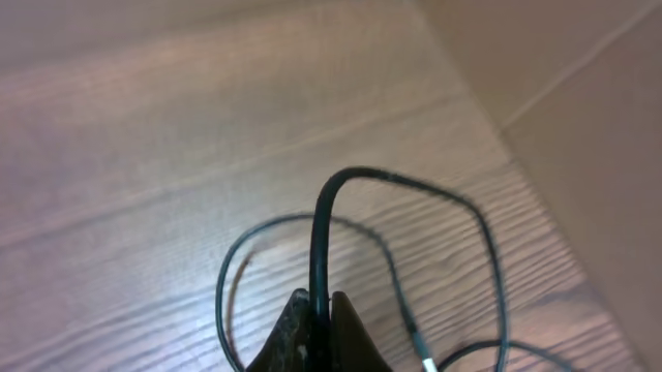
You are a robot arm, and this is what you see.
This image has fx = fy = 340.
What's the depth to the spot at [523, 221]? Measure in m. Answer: 0.316m.
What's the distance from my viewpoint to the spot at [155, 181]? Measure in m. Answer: 0.297m.
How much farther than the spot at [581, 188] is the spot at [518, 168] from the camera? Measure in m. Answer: 0.057m.
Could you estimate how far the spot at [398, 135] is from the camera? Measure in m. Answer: 0.336m.
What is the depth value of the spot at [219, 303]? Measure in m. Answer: 0.267m.
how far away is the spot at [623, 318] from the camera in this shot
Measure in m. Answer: 0.283m.
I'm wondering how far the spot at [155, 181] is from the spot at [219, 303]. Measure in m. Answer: 0.122m.
